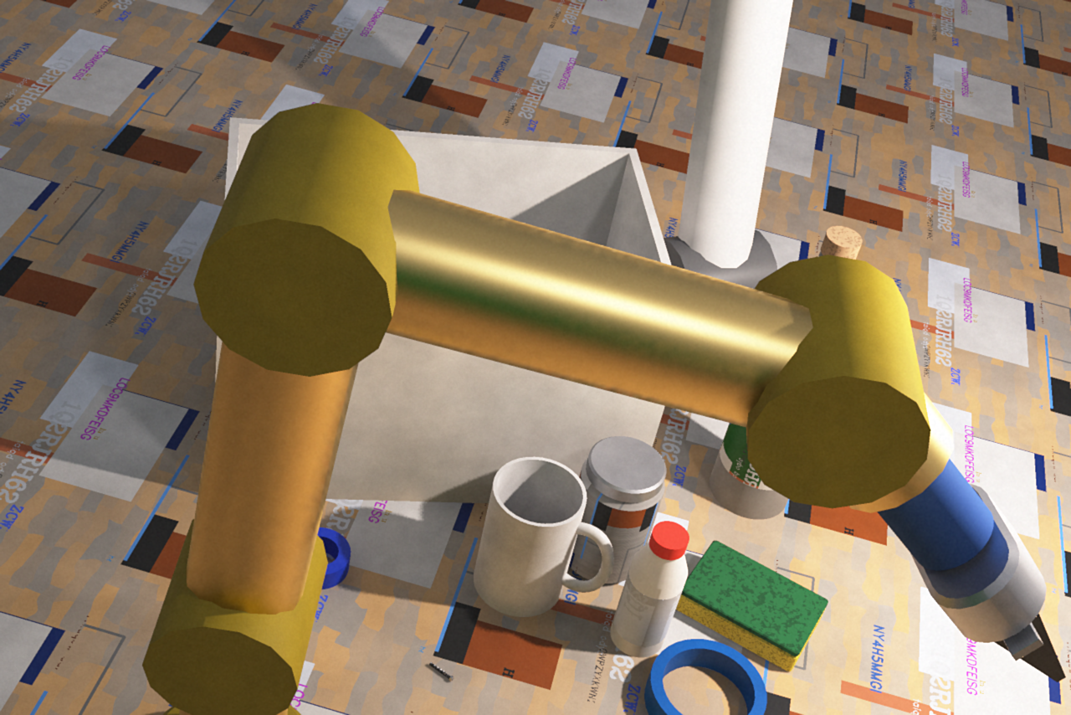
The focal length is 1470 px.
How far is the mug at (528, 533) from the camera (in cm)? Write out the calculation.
True span ≈ 12.5 cm
Endpoints: (500, 468), (557, 599)
Apparent span = √((557 - 500)² + (599 - 468)²) = 143 px
Distance from the camera = focal length × true span / apparent span = 1470 × 12.5 / 143 = 128.5 cm
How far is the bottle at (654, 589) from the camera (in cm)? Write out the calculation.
True span ≈ 4.4 cm
Endpoints: (626, 580), (678, 597)
Apparent span = √((678 - 626)² + (597 - 580)²) = 55 px
Distance from the camera = focal length × true span / apparent span = 1470 × 4.4 / 55 = 117.6 cm
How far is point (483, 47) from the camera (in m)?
1.940
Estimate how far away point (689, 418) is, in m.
1.455
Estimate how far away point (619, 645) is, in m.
1.220
